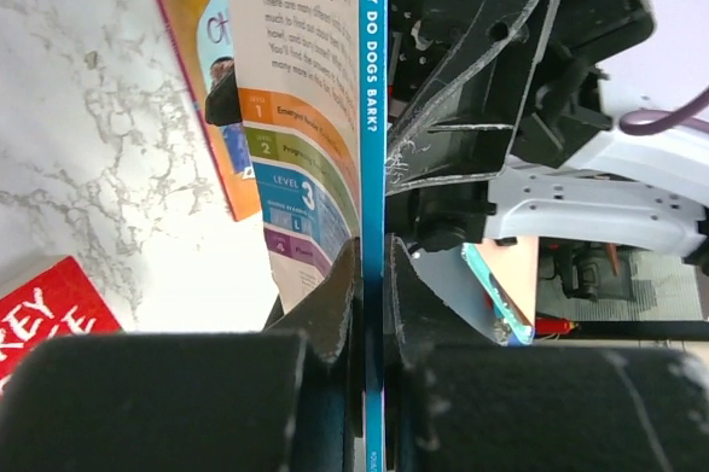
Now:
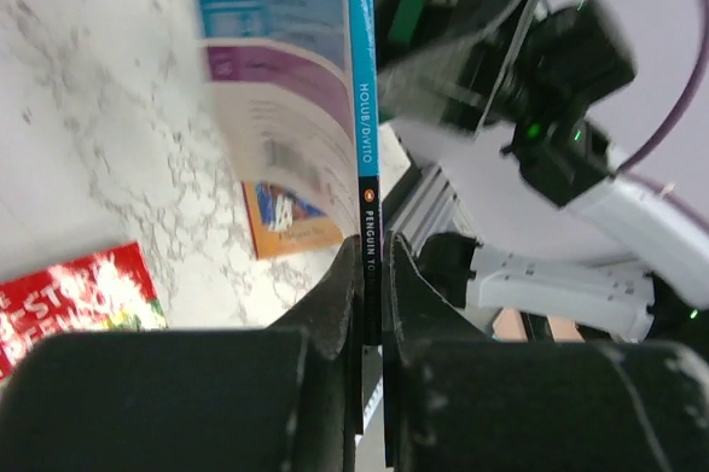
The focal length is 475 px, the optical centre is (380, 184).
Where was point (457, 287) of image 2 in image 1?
[473, 225]
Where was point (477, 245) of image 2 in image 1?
[491, 179]
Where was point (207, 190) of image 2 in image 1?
[153, 137]
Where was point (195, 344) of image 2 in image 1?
on the gripper
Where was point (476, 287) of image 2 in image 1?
[497, 222]
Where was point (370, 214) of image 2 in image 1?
moved
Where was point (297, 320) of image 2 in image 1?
on the gripper
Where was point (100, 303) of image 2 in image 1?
hidden
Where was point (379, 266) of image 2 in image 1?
on the gripper
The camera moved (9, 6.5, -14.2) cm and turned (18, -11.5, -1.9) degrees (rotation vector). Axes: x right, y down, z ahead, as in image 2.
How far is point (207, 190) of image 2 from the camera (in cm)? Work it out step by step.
Match in image 1: (153, 137)
Lens distortion: small
Corrected for the turn = (153, 137) rotated by (-18, 11.5, 1.9) degrees = (258, 281)
Disparity in y = 281 - 190 = 91 px
Pixels from centre = 281 - 184 = 97 px
Depth = (focal length * move down - pixels from centre * move ahead) / disparity = (475 * 6.5 - 97 * (-14.2)) / 91 = (3087.5 - (-1377.4)) / 91 = 4464.9 / 91 = 49.1 cm
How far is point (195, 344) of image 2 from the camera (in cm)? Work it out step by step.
Match in image 1: it moves with the camera, so can't triangulate
Depth by eye: about 3.4 cm
